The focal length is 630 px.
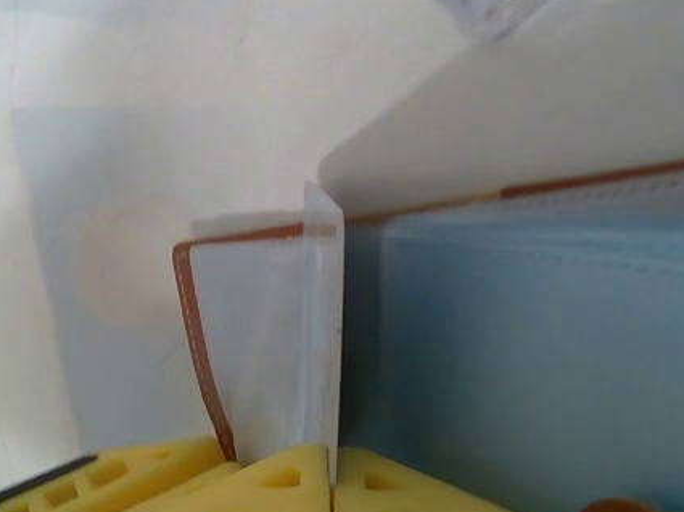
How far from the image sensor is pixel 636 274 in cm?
7.0

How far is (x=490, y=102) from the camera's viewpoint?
0.311 ft

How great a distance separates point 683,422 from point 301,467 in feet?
0.15

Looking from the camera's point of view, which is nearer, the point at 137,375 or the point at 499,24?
the point at 499,24

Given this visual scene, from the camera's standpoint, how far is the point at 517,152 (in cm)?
9.3

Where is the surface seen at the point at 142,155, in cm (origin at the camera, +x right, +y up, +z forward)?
(-5.8, 2.9, 18.2)

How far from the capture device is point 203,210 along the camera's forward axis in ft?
0.53

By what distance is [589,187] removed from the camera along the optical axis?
85 millimetres

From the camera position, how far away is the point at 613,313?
0.07 m

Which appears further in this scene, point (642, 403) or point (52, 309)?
point (52, 309)

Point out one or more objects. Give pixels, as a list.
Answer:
- thin translucent leaf [325, 317]

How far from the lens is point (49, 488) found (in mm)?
157

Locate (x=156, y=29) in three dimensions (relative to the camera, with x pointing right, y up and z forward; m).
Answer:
(-0.049, 0.060, 0.164)

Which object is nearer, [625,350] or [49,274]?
[625,350]

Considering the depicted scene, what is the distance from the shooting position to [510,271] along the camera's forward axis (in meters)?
0.09

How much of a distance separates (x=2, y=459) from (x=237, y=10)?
38.5 centimetres

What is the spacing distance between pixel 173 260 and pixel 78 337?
0.334 ft
